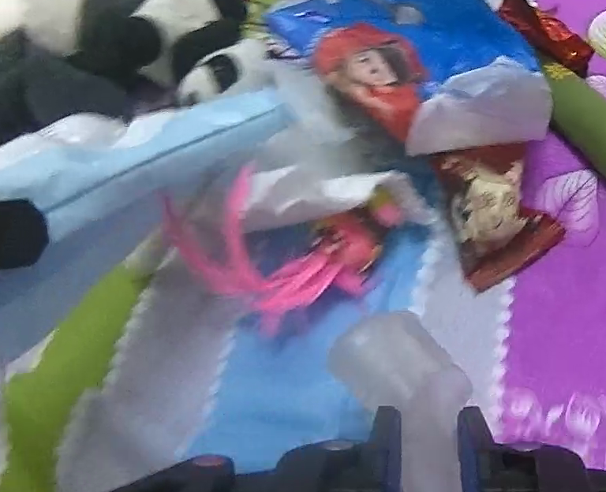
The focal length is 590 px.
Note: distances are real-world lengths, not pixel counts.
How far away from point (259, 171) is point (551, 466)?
0.608 feet

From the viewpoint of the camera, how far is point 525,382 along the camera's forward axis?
0.689ft

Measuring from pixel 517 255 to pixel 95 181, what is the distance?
6.92 inches

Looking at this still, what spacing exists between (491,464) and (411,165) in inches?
7.08

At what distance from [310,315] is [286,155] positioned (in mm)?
68

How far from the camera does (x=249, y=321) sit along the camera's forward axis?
0.25 metres

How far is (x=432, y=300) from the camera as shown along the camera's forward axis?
242 millimetres

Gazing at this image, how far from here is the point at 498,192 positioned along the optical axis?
0.773ft

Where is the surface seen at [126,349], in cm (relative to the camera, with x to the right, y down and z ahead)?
(-8.4, 4.6, 26.2)

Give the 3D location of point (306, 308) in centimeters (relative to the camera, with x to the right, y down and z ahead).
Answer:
(0.1, 2.6, 24.9)

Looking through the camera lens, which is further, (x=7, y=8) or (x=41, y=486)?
(x=7, y=8)

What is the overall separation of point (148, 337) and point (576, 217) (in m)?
0.21

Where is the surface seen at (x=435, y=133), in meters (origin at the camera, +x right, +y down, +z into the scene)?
(0.053, -0.047, 0.234)

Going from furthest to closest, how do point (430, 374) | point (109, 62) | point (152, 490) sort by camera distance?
point (109, 62) > point (430, 374) > point (152, 490)

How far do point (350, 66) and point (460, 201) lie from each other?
0.261 ft

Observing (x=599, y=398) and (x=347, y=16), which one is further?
(x=347, y=16)

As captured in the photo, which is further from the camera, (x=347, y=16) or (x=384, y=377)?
(x=347, y=16)

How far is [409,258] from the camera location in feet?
0.84

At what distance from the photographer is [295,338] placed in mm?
241

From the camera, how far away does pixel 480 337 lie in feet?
0.75

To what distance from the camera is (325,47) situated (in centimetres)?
27.7

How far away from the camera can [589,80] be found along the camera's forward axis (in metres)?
0.29

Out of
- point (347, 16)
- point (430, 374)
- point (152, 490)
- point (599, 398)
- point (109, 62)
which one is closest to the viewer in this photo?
point (152, 490)
